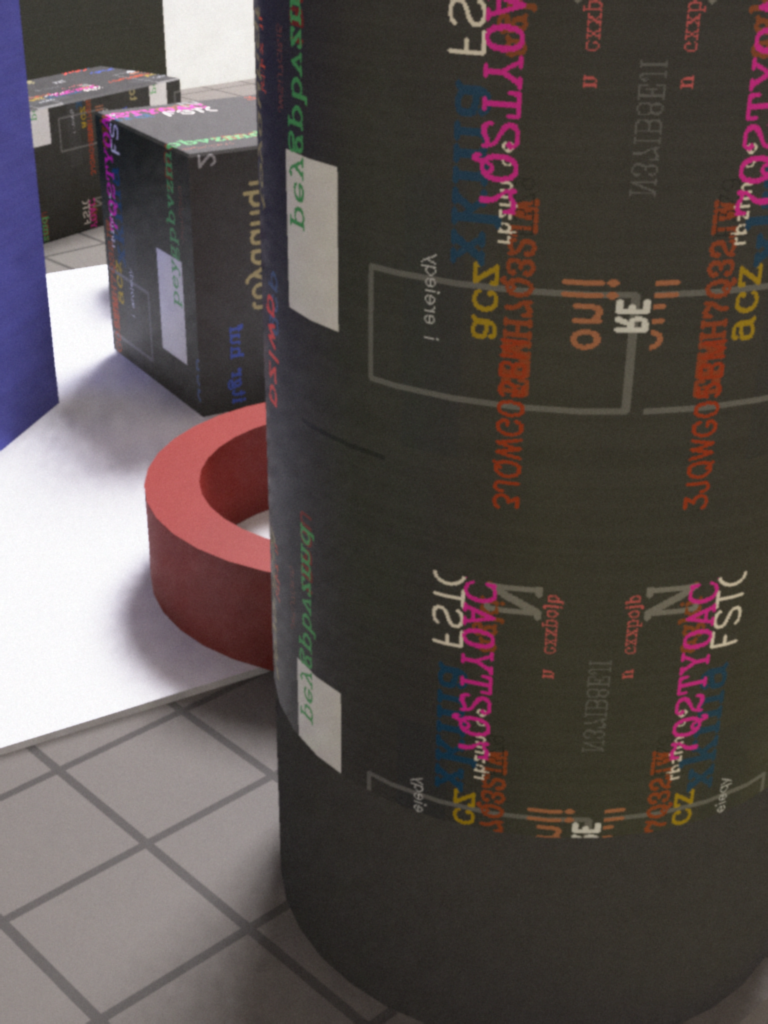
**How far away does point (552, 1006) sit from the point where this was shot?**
Roughly 21.4 cm.

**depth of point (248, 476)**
Roughly 36.4 cm.

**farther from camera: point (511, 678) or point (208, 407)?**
Point (208, 407).

